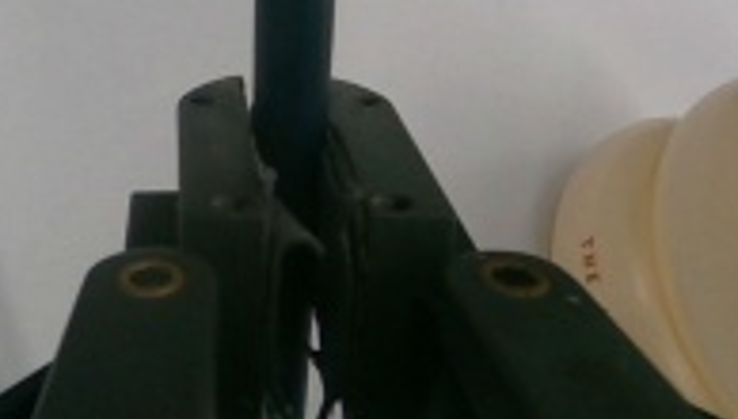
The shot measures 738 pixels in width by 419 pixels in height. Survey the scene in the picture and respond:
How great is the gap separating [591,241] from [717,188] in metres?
0.033

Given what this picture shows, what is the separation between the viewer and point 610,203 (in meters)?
0.225

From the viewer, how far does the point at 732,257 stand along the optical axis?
19.8 centimetres

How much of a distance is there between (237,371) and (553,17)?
230 millimetres

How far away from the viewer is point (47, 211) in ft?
0.547

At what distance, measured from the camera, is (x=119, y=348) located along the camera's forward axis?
0.205 ft

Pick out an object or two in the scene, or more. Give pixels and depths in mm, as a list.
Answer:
- slim dark pen (294, 1): 86 mm

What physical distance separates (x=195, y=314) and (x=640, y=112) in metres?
0.250

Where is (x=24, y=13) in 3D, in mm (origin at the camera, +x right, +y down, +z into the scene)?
(-78, -44, 175)

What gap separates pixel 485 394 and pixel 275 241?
26 mm

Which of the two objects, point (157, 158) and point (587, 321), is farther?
point (157, 158)

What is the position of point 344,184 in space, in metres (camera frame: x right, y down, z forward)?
(-0.003, -0.003, 0.086)

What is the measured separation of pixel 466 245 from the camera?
0.083 m

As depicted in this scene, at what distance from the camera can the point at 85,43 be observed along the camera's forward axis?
0.182 meters

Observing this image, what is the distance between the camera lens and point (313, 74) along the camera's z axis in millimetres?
91

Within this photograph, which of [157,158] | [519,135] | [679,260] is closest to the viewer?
[157,158]

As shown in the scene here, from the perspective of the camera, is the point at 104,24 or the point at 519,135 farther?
the point at 519,135

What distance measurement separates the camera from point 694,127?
21.7cm
